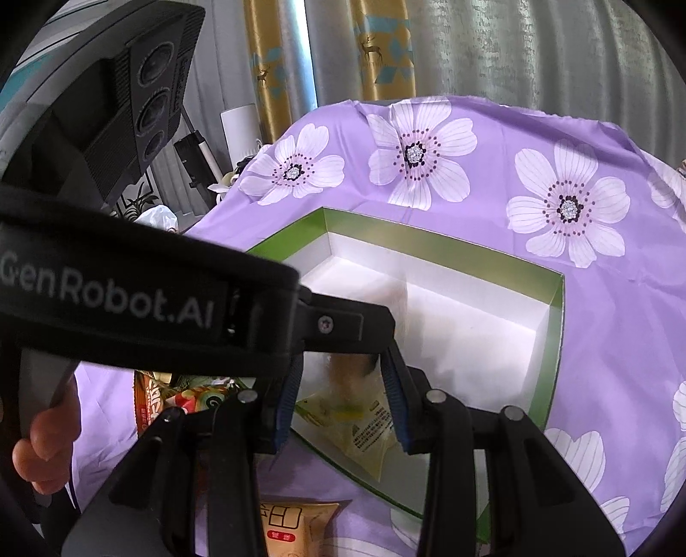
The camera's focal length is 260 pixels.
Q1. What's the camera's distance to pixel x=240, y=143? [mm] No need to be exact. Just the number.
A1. 963

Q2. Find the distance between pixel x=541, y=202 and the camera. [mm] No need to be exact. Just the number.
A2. 330

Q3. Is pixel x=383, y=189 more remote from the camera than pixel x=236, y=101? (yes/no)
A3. no

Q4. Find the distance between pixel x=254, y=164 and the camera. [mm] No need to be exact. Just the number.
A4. 561

